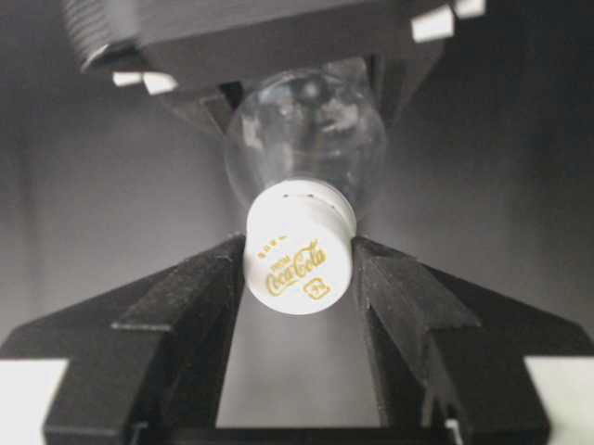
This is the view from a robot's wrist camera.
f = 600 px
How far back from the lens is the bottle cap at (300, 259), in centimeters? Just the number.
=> 15.6
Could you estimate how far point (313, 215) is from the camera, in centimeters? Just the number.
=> 15.7
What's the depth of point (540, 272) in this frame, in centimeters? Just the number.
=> 39.1
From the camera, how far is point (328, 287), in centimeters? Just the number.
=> 16.1
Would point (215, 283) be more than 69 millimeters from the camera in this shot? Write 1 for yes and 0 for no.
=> 1
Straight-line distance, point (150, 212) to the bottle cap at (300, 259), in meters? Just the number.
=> 0.241
